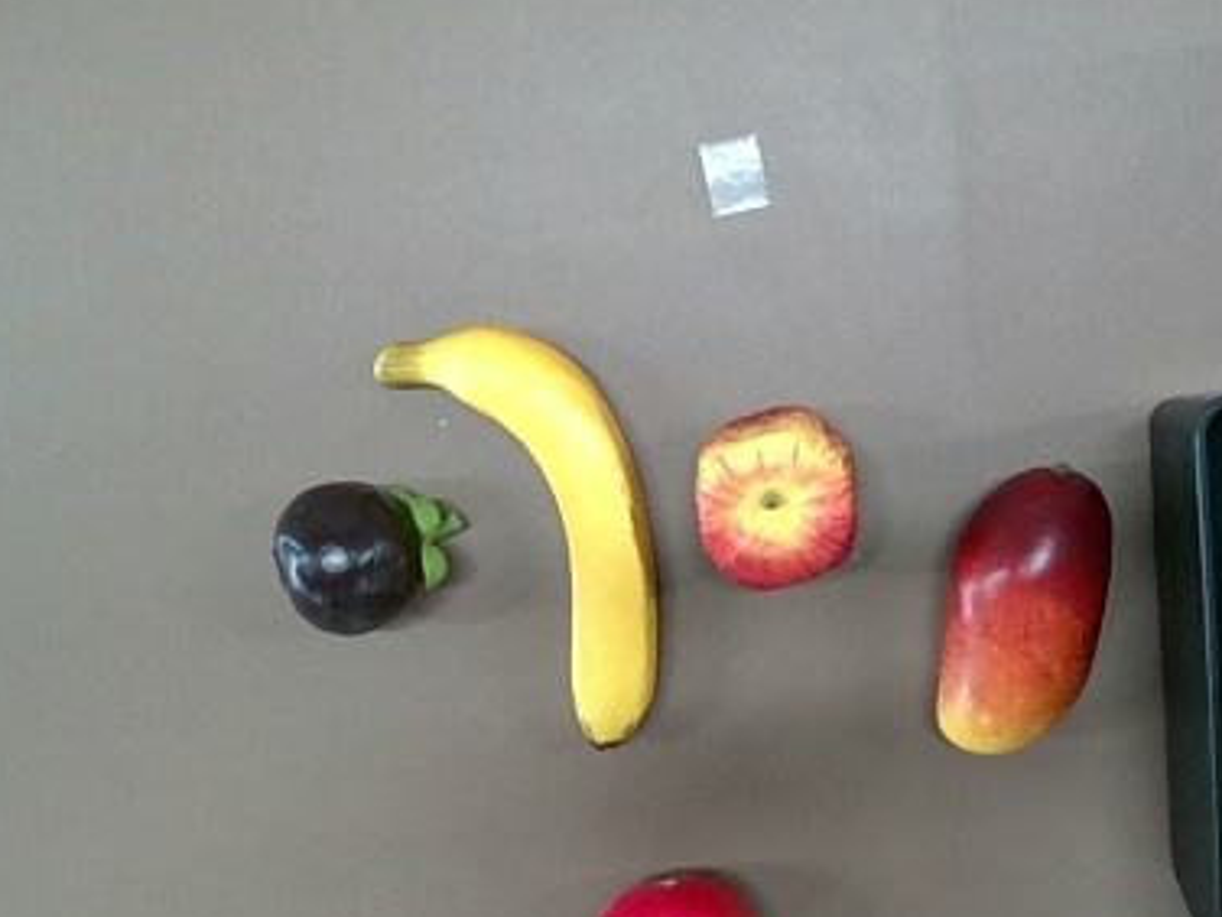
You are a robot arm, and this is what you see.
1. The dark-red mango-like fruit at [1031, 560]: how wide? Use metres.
0.060
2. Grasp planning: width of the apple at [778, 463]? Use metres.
0.061
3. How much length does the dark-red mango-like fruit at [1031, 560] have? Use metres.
0.114
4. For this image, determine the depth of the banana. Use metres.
0.503
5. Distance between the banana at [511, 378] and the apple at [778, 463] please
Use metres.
0.115
